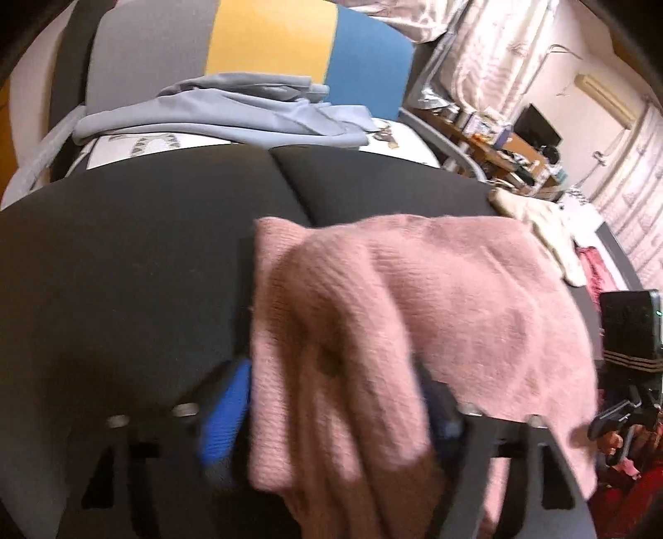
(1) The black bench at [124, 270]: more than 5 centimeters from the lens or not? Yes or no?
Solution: Yes.
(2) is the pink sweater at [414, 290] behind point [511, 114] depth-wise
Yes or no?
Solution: No.
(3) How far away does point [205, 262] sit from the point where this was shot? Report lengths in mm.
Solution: 133 millimeters.
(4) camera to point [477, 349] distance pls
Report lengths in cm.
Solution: 10 centimeters.
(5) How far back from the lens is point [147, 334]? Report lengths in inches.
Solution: 4 inches.
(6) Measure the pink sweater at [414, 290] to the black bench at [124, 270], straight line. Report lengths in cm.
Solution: 15 centimeters.
